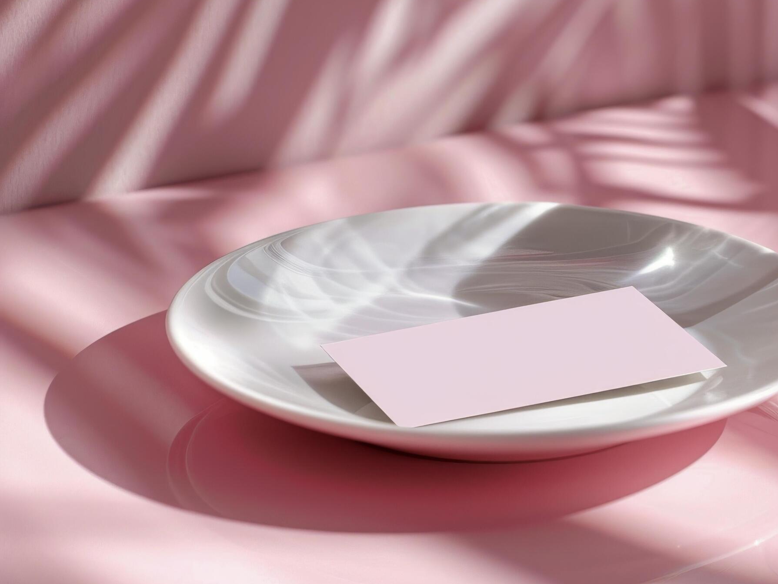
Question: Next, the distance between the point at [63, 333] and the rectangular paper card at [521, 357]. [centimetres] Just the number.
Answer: 13.2

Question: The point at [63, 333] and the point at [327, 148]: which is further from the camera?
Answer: point at [327, 148]

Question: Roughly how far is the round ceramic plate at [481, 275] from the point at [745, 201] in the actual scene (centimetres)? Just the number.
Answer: 13.5

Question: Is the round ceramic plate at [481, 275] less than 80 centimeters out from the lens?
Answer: yes

